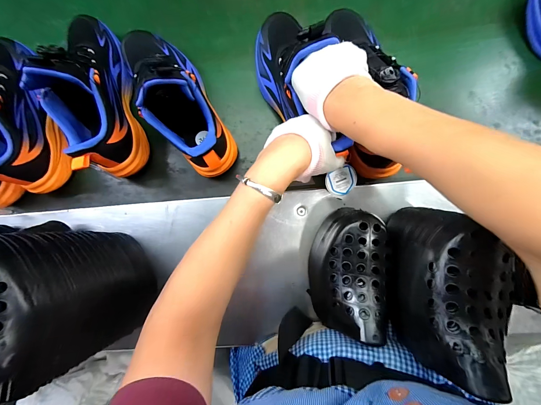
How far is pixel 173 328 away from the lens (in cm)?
22.1

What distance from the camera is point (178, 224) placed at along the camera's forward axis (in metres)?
0.401

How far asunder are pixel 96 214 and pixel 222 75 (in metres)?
0.316

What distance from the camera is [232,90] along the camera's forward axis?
16.74 inches

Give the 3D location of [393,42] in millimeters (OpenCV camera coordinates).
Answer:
(205, -268, 413)

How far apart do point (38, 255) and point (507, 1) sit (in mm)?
734

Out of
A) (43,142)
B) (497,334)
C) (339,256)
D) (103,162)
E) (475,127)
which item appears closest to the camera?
(475,127)

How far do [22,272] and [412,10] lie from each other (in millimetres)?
643

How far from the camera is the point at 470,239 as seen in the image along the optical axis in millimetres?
219

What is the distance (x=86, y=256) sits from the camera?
293 millimetres

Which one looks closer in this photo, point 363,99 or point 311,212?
point 363,99

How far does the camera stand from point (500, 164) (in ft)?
0.561

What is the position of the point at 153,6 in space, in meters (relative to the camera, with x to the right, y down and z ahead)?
(-0.216, -0.363, 0.449)

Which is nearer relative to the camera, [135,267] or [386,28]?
[135,267]

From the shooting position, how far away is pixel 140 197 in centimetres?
41.6

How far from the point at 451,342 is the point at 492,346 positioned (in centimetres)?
3.0

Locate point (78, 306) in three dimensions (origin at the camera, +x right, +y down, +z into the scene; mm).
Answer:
(-210, 113, 265)

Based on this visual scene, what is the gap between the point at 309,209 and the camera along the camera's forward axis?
0.385 m

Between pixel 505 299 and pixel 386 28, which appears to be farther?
pixel 386 28

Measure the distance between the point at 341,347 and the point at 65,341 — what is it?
0.296m

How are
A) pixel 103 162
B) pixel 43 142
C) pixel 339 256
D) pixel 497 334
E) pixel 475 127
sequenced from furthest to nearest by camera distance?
pixel 43 142 > pixel 103 162 > pixel 339 256 > pixel 497 334 > pixel 475 127

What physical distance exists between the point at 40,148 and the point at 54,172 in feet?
0.133

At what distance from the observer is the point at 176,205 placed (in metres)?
0.400
